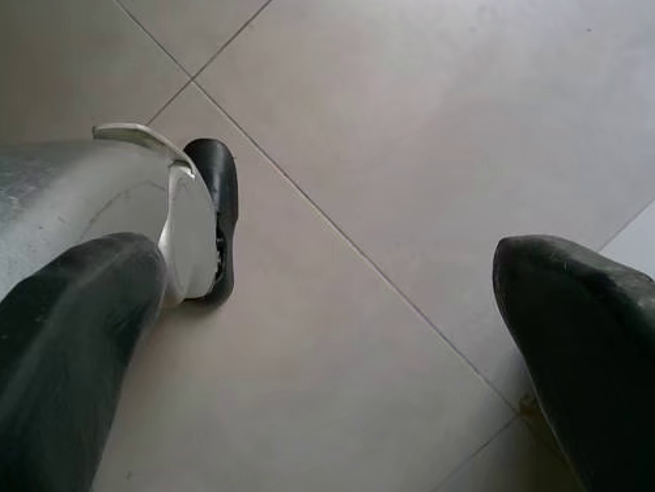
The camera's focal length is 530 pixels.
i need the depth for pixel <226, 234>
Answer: About 0.587 metres.
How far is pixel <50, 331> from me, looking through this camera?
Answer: About 0.063 metres.
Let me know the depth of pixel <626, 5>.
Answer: About 0.595 metres.
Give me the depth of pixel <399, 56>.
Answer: About 0.597 metres.
